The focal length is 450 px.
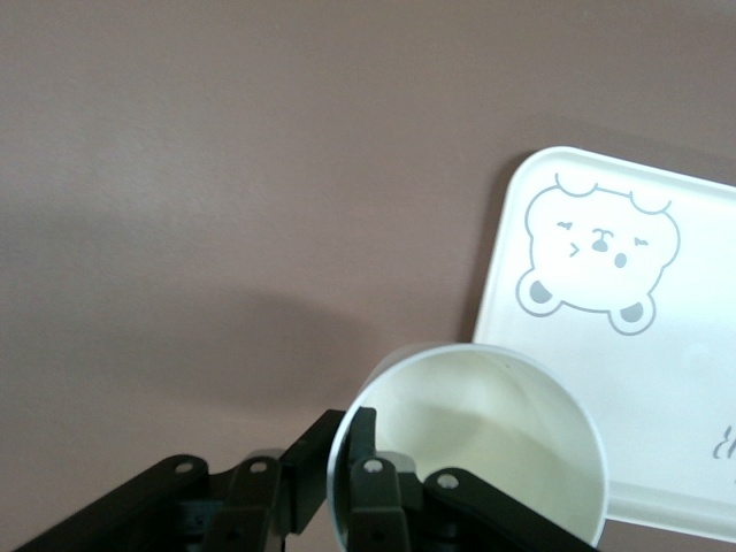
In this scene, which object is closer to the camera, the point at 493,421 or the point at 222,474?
the point at 222,474

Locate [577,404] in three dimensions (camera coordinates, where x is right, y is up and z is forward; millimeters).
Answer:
(67, -40, 144)

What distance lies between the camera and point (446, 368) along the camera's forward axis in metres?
0.20

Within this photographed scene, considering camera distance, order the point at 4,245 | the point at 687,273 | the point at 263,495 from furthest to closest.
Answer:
the point at 687,273 > the point at 4,245 > the point at 263,495

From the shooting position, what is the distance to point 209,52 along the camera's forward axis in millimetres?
265

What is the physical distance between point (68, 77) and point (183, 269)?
0.13 meters

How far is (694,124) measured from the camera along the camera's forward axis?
0.28 metres

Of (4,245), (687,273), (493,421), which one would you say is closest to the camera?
(493,421)

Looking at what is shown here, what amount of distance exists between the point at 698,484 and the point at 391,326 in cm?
23.3

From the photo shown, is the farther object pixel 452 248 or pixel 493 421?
pixel 452 248

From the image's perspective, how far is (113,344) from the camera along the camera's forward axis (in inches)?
10.72

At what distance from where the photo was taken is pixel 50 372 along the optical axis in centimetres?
27.1

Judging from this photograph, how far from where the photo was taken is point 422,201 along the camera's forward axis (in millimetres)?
277

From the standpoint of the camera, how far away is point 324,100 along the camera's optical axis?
0.27 metres

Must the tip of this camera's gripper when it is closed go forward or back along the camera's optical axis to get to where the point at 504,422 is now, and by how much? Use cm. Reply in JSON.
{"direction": "forward", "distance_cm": 2.3}

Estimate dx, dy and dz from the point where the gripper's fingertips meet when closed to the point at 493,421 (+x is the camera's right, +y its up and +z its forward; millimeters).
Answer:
(63, 2, 27)

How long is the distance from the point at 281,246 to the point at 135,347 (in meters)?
0.11

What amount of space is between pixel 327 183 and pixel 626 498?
0.919 ft

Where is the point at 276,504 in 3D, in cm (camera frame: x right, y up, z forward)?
(-2.1, -4.9, 9.8)

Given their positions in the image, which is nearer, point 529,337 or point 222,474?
point 222,474

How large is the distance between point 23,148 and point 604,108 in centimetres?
35.6

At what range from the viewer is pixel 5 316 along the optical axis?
268mm

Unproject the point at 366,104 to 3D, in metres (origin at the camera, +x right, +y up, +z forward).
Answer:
(-0.003, 0.108, 0.272)

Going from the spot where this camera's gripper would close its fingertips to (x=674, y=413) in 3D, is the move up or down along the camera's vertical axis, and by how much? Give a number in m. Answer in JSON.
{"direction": "down", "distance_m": 0.025}

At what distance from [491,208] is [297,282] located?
130mm

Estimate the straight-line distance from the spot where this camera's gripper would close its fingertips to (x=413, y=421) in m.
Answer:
0.05

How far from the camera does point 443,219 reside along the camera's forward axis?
0.914 feet
